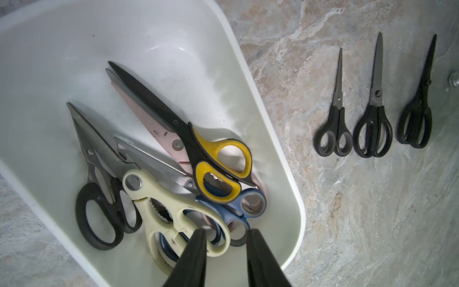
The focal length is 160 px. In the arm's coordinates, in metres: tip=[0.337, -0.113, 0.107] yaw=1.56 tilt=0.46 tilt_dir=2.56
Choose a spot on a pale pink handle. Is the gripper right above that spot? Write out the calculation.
Pale pink handle: at (163, 135)
Spot straight below the gripper: (208, 191)
Gap right in the image ≈ -0.044 m
Gap up in the image ≈ 0.054 m
Image right, in the arm's axes = (cos(yaw), sin(yaw)) = (cos(1.56), sin(1.56)) = (0.011, 1.000)
Image up, in the arm's axes = (-sin(yaw), cos(yaw)) = (-1.000, 0.011)
Move = gap right × image right + gap up × image up = -0.044 × (0.011, 1.000) + 0.054 × (-1.000, 0.011) = (-0.054, -0.043) m
New position = tip + move = (0.337, -0.113) + (-0.054, -0.043) = (0.283, -0.156) m
Distance to move = √((-0.054)² + (-0.043)²) = 0.069 m
Lined up (within 0.02 m)? 0.069 ≥ 0.02, so no
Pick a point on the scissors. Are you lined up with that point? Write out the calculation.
Scissors: at (416, 110)
Spot straight below the gripper: (208, 191)
Gap right in the image ≈ 0.344 m
Gap up in the image ≈ 0.089 m
Image right, in the arm's axes = (cos(yaw), sin(yaw)) = (cos(1.56), sin(1.56)) = (0.011, 1.000)
Image up, in the arm's axes = (-sin(yaw), cos(yaw)) = (-1.000, 0.011)
Move = gap right × image right + gap up × image up = 0.344 × (0.011, 1.000) + 0.089 × (-1.000, 0.011) = (-0.085, 0.345) m
New position = tip + move = (0.337, -0.113) + (-0.085, 0.345) = (0.252, 0.232) m
Distance to move = √((-0.085)² + 0.345²) = 0.355 m
Lined up (within 0.02 m)? 0.355 ≥ 0.02, so no
